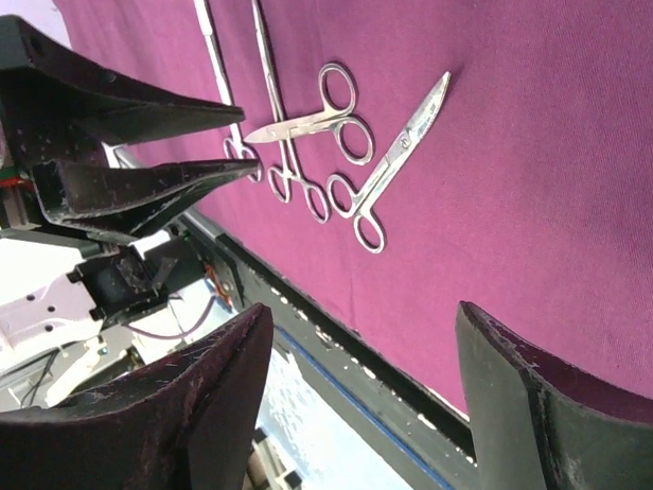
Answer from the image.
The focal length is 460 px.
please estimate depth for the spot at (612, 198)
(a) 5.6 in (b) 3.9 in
a
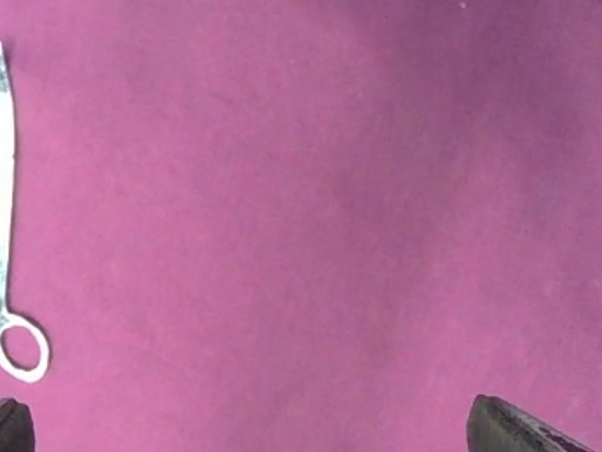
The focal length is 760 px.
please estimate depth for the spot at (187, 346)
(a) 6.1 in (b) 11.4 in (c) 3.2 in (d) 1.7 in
b
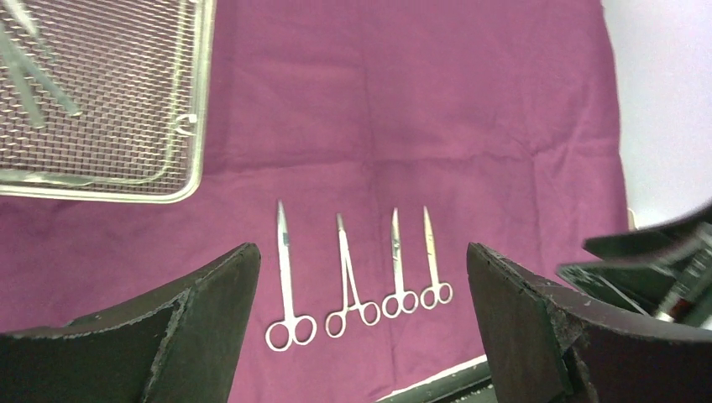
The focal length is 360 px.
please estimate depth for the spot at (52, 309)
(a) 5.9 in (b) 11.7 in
b
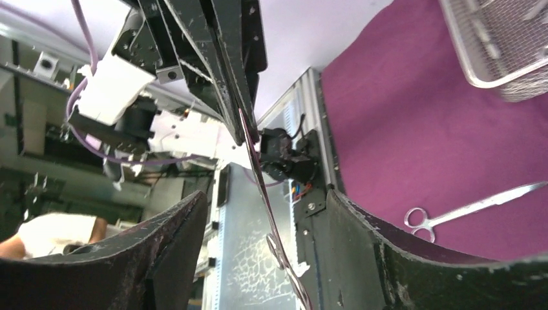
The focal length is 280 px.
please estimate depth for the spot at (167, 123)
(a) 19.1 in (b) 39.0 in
a
